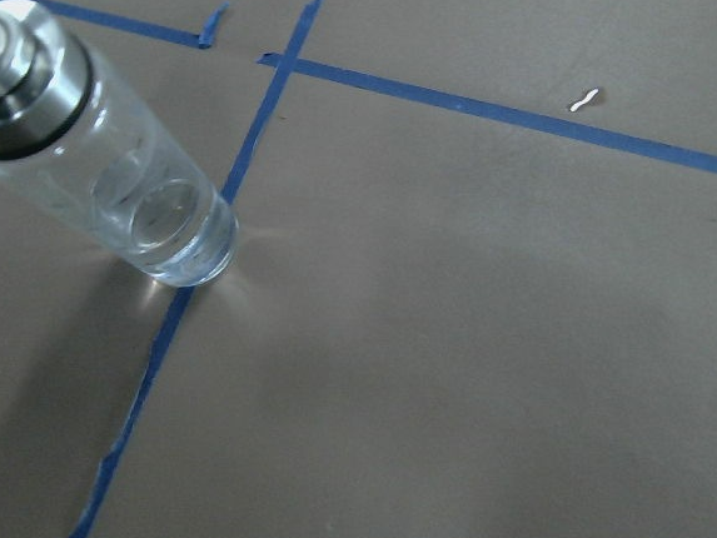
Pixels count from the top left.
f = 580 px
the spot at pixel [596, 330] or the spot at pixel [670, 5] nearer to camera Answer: spot at pixel [596, 330]
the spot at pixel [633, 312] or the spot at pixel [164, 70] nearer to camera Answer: spot at pixel [633, 312]
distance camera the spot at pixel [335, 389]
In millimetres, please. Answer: 307
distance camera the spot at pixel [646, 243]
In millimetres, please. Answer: 311
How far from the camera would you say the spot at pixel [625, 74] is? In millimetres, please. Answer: 339
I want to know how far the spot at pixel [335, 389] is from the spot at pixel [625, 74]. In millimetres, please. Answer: 247
